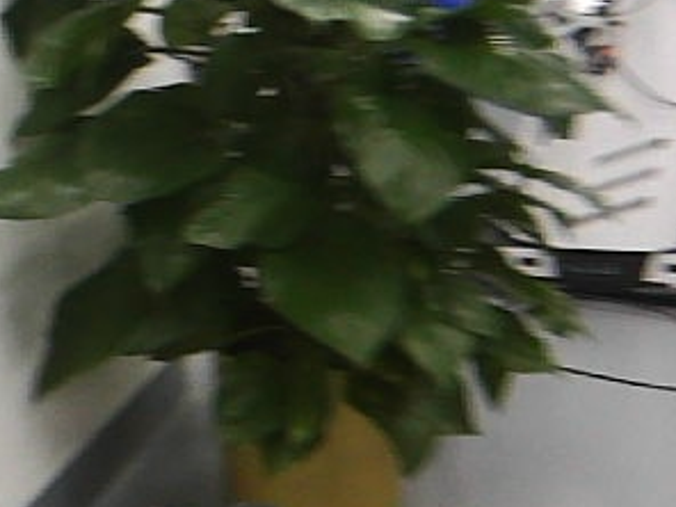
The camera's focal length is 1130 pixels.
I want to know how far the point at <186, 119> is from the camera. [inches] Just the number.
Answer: 57.9
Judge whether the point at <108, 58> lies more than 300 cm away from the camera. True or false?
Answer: False.
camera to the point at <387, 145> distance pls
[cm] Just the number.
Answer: 133.2
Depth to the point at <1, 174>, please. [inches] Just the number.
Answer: 57.0
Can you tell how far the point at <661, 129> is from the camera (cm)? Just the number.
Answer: 270.6
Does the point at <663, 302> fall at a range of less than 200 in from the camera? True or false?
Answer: True.
